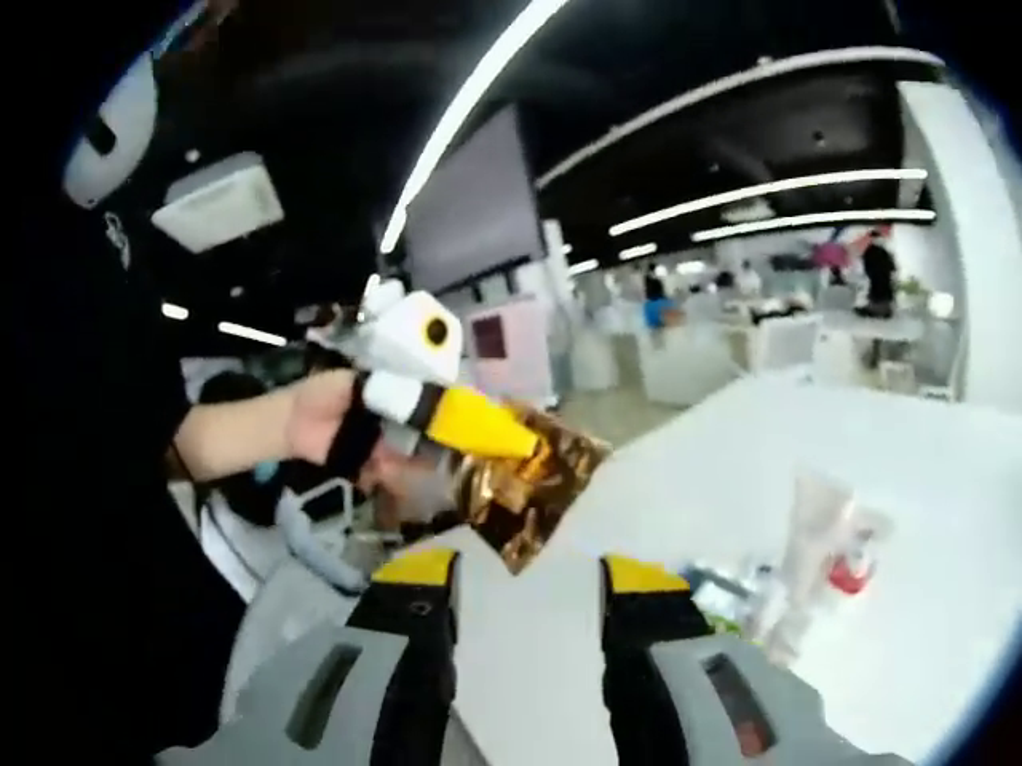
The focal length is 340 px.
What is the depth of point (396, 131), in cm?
181.5
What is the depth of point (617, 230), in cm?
488.5
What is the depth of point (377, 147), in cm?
192.0
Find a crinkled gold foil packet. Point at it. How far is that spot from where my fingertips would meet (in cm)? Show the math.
Where the fingertips would meet: pixel (559, 537), depth: about 12.8 cm
Crinkled gold foil packet: pixel (516, 501), depth: about 13.2 cm
Ahead = object depth - fingertip depth = 13.2 - 12.8 = 0.4 cm
Right of the fingertips: about -1.7 cm
Down from the fingertips: about -1.4 cm
Straight-line distance = sqrt(ahead^2 + right^2 + down^2) = sqrt(0.4^2 + (-1.7)^2 + (-1.4)^2) = 2.2 cm
